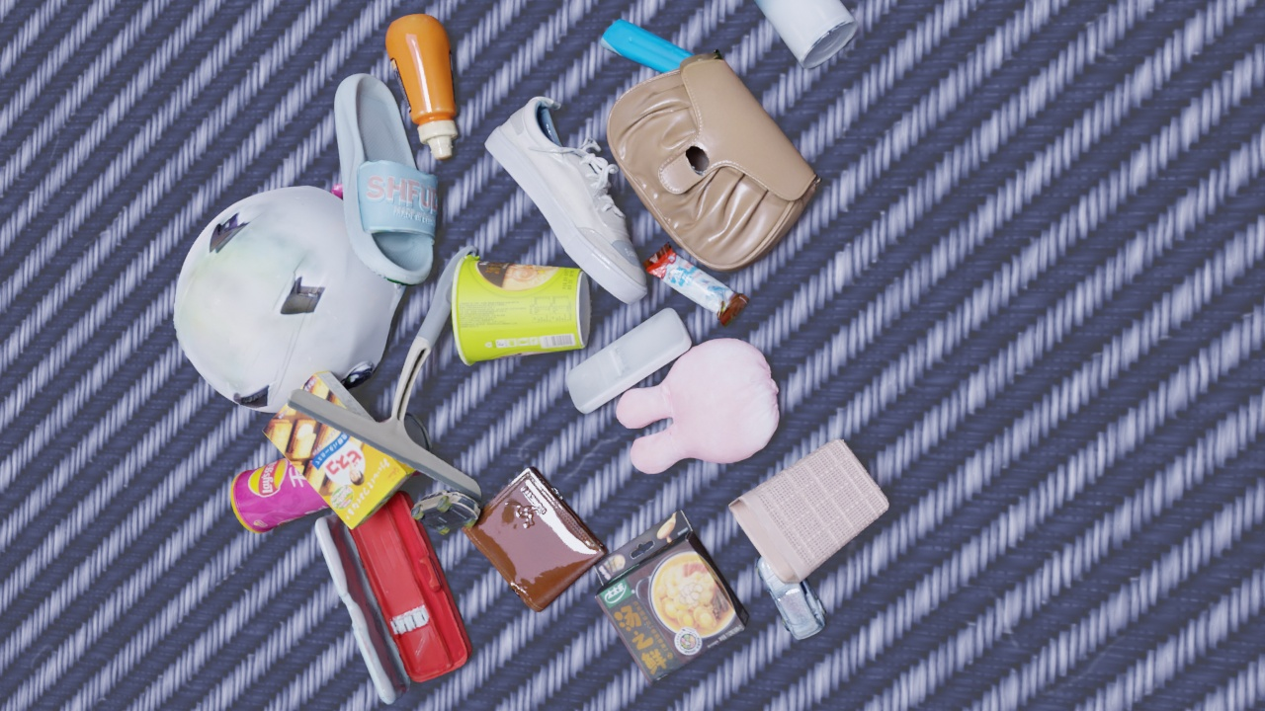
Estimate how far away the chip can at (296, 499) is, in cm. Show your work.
Edge pixels: (231, 508), (430, 441)
Real size across the line of sight ≈ 22.5 cm
Apparent size = √((430 - 231)² + (508 - 441)²) = 210 px
Focal length ≈ 910 px
Distance from the camera = focal length · real size / apparent size = 910 · 22.5 / 210 = 97.5 cm
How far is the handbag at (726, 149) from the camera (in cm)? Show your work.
Edge pixels: (642, 81), (774, 245)
Real size across the line of sight ≈ 20.2 cm
Apparent size = √((774 - 642)² + (245 - 81)²) = 211 px
Distance from the camera = focal length · real size / apparent size = 910 · 20.2 / 211 = 87.1 cm
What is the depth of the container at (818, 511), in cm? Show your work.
Edge pixels: (756, 549), (864, 466)
Real size across the line of sight ≈ 12.5 cm
Apparent size = √((864 - 756)² + (549 - 466)²) = 136 px
Distance from the camera = focal length · real size / apparent size = 910 · 12.5 / 136 = 83.6 cm
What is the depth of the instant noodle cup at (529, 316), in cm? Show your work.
Edge pixels: (451, 309), (590, 309)
Real size across the line of sight ≈ 14.0 cm
Apparent size = 590 - 451 = 139 px
Distance from the camera = focal length · real size / apparent size = 910 · 14.0 / 139 = 91.7 cm
